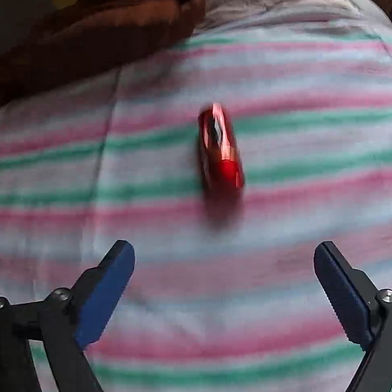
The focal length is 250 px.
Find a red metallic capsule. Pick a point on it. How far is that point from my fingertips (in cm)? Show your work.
Where the fingertips would meet: at (226, 242), depth ≈ 12.9 cm
Red metallic capsule: at (220, 149), depth ≈ 16.9 cm
Forward = object depth − fingertip depth = 16.9 − 12.9 = 4.0 cm
Right of the fingertips ≈ -0.4 cm
Down from the fingertips ≈ -5.3 cm
Distance = √(forward² + right² + down²) = √(4.0² + (-0.4)² + (-5.3)²) = 6.7 cm
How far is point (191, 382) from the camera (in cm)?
11.3
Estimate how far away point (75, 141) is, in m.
0.21
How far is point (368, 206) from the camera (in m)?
0.16
